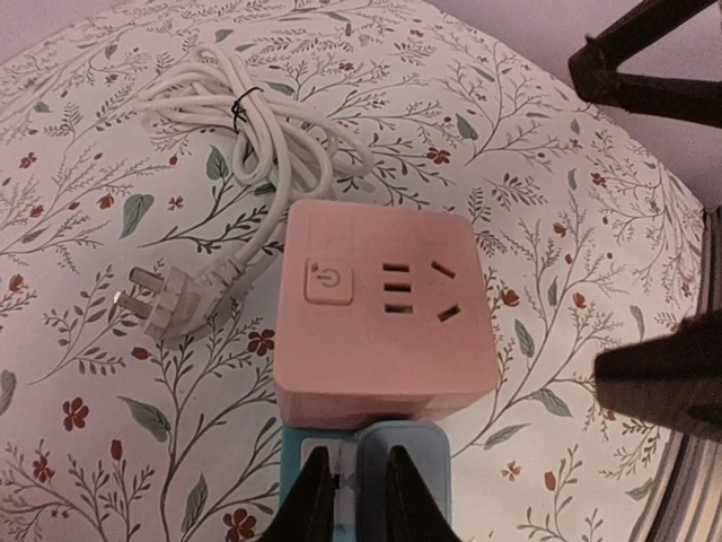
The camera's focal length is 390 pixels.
fingertips to the pink cube socket along approach axis: 1.8 cm.
sideways alignment to the pink cube socket: Right: 0.6 cm.
wrist image vertical delta from the gripper axis to the pink cube socket: Up: 3.0 cm.
